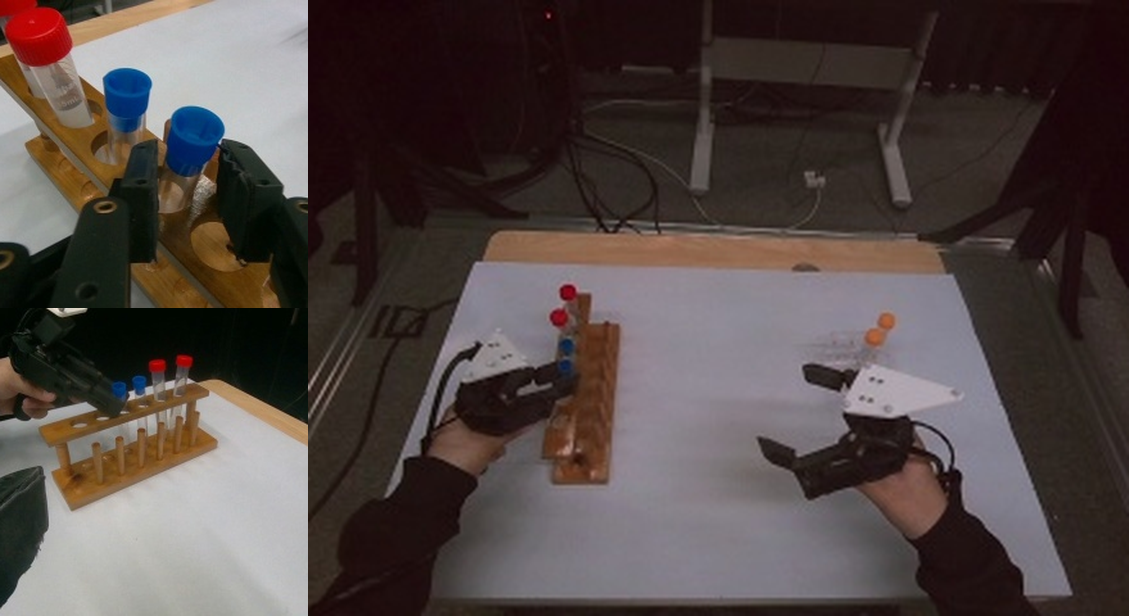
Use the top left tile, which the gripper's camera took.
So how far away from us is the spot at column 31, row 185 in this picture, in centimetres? Around 21.4 centimetres
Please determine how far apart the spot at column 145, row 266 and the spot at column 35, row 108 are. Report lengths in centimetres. Around 10.5 centimetres
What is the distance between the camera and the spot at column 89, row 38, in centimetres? Around 40.3 centimetres
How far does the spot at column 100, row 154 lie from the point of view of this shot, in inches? Around 5.1 inches
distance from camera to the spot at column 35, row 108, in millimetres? Around 143 millimetres
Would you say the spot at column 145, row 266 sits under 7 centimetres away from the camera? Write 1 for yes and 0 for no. 0
